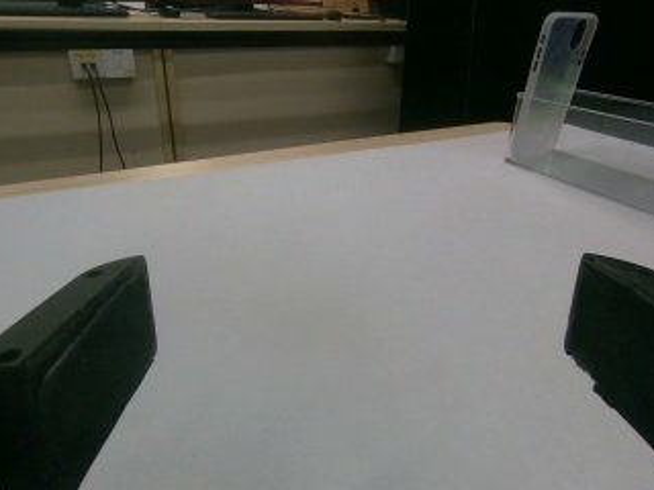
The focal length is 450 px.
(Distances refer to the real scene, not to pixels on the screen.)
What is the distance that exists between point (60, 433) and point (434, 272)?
255 millimetres

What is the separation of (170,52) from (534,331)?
140.4 centimetres

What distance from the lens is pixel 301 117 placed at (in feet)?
5.60

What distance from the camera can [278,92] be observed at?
5.283 ft

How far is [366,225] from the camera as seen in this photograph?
1.126ft

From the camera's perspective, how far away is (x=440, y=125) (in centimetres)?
144.9

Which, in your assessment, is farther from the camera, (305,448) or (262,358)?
(262,358)

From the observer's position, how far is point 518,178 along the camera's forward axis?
1.474ft

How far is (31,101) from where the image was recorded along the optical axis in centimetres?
119.2

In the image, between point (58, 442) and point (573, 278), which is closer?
point (58, 442)

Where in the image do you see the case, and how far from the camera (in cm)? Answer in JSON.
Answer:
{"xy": [554, 82], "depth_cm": 47.0}

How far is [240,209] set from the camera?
35.5cm

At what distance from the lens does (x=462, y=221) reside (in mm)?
359

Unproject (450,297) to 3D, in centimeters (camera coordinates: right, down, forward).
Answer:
(7.4, 3.1, 26.9)

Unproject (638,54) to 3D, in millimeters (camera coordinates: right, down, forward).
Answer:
(627, -385, 904)

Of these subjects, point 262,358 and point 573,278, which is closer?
point 262,358

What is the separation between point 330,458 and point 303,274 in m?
0.13

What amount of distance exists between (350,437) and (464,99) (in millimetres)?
1342
